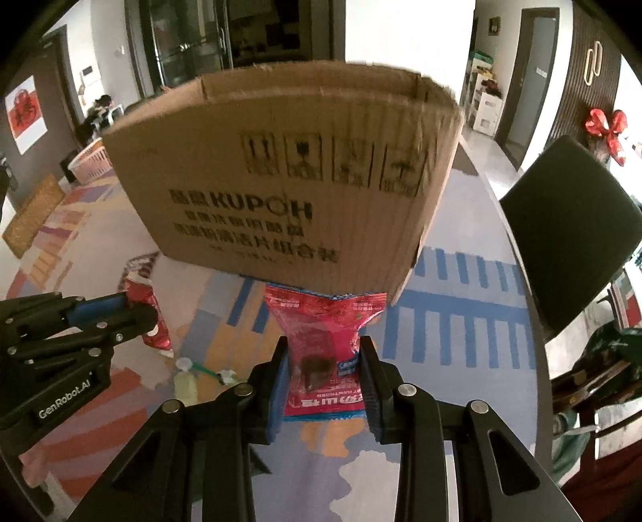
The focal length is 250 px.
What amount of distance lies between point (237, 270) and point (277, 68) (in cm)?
19.6

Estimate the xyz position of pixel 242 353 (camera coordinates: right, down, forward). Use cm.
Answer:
(-6.2, 5.8, 17.3)

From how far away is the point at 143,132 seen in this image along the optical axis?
0.323 ft

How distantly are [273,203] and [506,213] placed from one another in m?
0.718

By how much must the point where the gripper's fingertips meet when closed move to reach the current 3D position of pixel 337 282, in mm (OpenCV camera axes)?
(8, -32, 48)

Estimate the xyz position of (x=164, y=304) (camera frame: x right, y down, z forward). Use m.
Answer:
(-0.150, 0.027, 0.196)

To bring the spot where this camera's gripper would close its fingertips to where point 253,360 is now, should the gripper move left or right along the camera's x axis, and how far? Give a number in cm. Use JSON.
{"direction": "left", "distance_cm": 5.4}

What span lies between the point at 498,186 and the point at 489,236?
6.741ft

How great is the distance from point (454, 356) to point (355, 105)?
0.180 m

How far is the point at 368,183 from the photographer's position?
10.4 cm

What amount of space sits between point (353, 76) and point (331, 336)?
213mm

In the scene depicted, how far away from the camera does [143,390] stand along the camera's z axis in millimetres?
149

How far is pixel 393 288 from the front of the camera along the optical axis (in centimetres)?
16.6

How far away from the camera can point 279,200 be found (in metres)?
0.125

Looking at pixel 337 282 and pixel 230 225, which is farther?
pixel 337 282

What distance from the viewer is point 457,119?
7.0cm

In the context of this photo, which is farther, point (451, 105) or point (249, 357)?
point (249, 357)

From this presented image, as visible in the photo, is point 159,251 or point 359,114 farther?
point 159,251

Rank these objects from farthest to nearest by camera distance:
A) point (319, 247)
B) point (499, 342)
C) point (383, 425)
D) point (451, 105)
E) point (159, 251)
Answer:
1. point (159, 251)
2. point (499, 342)
3. point (319, 247)
4. point (451, 105)
5. point (383, 425)

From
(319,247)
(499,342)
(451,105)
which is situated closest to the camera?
(451,105)

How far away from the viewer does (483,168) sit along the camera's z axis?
181.1 centimetres

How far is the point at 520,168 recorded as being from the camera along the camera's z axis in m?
1.805

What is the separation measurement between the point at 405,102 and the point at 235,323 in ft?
0.606

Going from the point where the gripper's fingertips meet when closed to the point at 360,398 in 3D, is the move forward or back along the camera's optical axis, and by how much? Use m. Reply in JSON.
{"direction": "back", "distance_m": 0.021}

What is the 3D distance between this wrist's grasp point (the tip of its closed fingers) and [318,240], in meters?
0.059

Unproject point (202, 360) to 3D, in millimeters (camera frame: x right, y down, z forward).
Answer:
(-95, 66, 168)

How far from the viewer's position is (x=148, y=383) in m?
0.153
